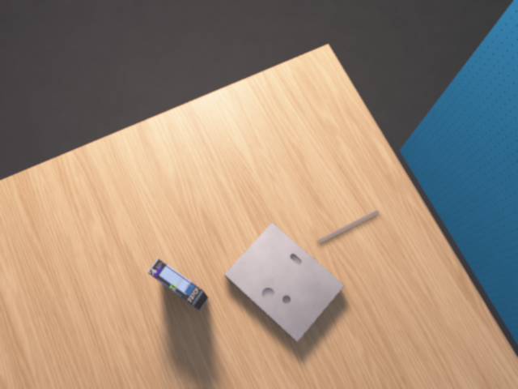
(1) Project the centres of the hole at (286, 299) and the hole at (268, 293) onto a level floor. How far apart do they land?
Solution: 1.8 cm
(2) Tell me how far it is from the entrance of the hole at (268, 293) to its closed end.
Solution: 0.3 cm
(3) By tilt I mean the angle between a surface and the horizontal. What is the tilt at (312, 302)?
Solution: 0°
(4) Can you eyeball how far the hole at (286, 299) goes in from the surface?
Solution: 0.5 cm
